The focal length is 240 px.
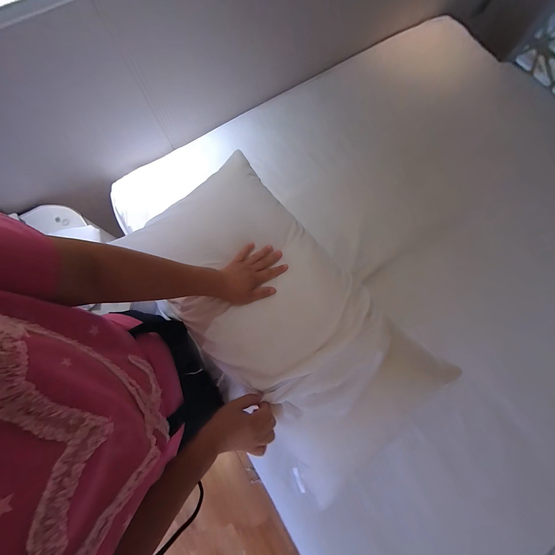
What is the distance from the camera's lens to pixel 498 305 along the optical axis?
0.855 m

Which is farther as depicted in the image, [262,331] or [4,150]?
[4,150]

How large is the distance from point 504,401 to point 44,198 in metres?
1.629

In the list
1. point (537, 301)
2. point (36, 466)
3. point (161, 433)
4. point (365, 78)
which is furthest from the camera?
point (365, 78)

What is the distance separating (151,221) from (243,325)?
1.128ft

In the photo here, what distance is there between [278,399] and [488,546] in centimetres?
71.6

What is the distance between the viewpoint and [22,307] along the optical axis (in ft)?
0.747

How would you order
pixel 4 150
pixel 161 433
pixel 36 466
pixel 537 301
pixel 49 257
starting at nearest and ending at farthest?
pixel 36 466, pixel 49 257, pixel 161 433, pixel 4 150, pixel 537 301

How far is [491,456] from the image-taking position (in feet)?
2.255

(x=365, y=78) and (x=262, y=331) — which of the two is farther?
(x=365, y=78)

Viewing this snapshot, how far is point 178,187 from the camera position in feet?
3.269

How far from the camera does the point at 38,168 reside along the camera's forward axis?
74.7cm

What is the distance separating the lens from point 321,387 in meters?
0.433

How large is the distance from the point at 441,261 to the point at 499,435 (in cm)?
61.0

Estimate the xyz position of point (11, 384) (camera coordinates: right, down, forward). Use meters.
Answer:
(-0.195, 0.078, 0.174)

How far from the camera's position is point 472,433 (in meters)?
0.731

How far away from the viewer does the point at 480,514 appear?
636 mm

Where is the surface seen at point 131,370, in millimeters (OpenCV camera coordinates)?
(-204, 130, 332)

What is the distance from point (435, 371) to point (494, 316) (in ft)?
1.912

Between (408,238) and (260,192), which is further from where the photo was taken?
(408,238)

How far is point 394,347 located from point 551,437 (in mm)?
627

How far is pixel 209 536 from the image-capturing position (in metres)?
1.036

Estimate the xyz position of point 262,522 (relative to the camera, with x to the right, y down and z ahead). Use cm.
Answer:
(-6.5, 108.3, 104.9)
